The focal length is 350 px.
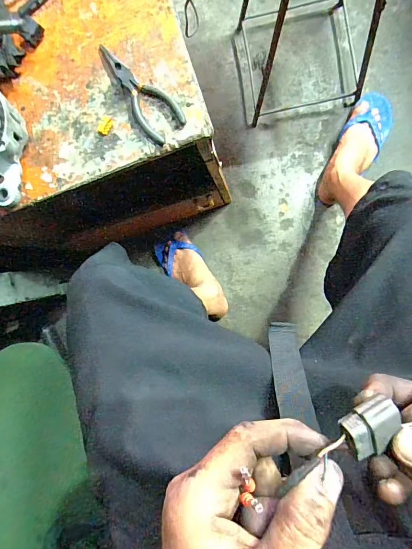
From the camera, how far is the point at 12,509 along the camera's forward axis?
0.740 meters

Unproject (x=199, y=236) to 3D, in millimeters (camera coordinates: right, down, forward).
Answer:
(-19, -104, 955)

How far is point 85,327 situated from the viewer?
1.364 ft

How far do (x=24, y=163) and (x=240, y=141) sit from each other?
0.616 meters

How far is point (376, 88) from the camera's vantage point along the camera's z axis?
0.894 meters

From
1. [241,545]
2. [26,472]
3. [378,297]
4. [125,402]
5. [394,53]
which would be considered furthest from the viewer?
[394,53]

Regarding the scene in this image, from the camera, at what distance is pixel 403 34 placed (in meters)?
0.882

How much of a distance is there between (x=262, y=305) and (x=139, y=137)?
59.6cm

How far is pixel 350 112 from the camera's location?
0.892m

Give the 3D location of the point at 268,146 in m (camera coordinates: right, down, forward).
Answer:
(0.166, -0.338, 0.922)

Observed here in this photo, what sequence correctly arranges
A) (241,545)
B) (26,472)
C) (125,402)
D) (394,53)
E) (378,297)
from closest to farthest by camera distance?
1. (241,545)
2. (125,402)
3. (378,297)
4. (26,472)
5. (394,53)

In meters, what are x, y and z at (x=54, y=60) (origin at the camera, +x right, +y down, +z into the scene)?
(-0.204, -0.290, 0.473)

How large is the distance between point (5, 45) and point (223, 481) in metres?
0.566

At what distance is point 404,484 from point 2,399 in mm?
726

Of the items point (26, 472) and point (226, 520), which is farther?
point (26, 472)

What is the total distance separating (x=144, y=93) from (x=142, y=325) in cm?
29.9

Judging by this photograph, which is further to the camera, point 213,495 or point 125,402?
point 125,402

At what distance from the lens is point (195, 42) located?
0.954 m

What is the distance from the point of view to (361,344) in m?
0.386

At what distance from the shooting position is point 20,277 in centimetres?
69.8

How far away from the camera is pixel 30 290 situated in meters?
0.722

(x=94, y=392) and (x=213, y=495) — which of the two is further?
(x=94, y=392)

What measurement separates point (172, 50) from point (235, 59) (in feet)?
1.871
